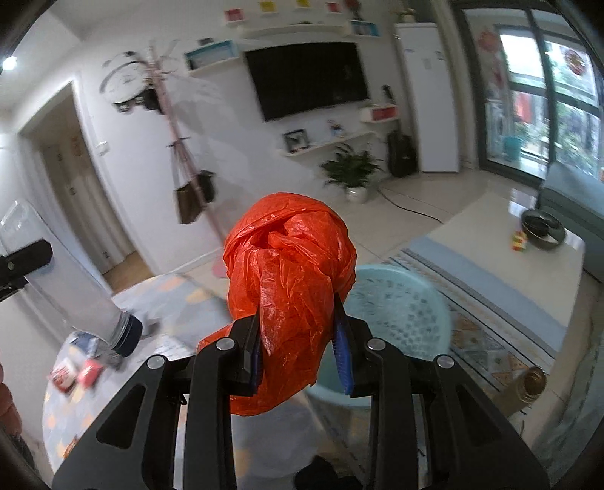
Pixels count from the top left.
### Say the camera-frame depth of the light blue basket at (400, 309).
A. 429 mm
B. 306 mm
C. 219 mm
A. 429 mm

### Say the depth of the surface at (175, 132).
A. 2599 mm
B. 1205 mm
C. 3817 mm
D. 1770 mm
B. 1205 mm

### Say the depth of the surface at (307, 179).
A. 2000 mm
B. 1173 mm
A. 2000 mm

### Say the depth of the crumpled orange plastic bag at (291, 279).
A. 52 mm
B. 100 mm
B. 100 mm

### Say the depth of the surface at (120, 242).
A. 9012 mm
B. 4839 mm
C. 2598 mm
C. 2598 mm

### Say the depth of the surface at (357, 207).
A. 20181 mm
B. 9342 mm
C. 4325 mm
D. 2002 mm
D. 2002 mm

